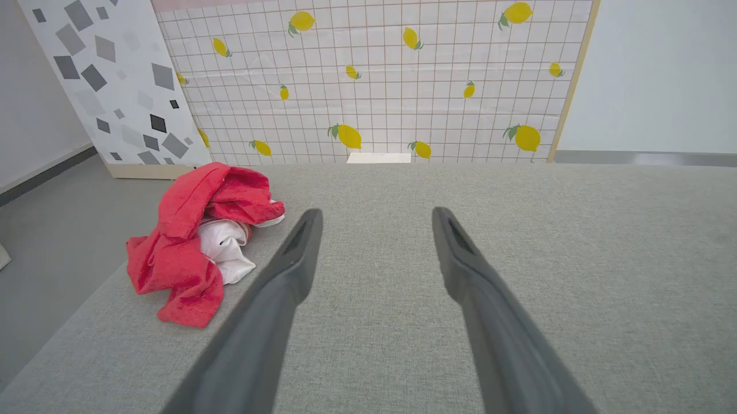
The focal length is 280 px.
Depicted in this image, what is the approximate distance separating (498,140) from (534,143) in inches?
4.59

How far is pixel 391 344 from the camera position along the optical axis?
218 millimetres

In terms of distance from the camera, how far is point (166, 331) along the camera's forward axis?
0.794 feet

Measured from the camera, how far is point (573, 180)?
15.59 inches

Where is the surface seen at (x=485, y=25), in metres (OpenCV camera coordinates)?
(0.320, -0.468, 0.748)

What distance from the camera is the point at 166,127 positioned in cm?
105.6

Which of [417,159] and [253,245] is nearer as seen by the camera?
[253,245]

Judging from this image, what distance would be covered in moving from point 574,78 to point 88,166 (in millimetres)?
2173

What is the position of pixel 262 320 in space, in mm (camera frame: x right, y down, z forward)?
(-24, 28, 64)

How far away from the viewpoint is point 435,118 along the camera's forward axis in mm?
911

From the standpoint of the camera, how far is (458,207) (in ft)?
1.15

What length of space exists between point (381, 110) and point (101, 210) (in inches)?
46.32

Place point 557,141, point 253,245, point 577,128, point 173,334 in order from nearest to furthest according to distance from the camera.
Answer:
point 173,334 → point 253,245 → point 557,141 → point 577,128

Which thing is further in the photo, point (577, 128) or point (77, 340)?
point (577, 128)

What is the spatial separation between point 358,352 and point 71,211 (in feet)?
4.91

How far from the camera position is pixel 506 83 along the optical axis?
2.703ft

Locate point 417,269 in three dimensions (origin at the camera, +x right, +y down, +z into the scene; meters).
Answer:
(0.049, 0.070, 0.273)

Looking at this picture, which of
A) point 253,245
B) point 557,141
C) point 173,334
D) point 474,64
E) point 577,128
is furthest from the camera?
point 577,128

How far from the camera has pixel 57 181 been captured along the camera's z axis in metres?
1.31

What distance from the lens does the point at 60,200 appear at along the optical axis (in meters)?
1.18

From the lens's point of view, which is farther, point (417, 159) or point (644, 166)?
point (417, 159)

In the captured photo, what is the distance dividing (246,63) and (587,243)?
98.0 cm

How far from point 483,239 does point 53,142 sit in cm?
198.4
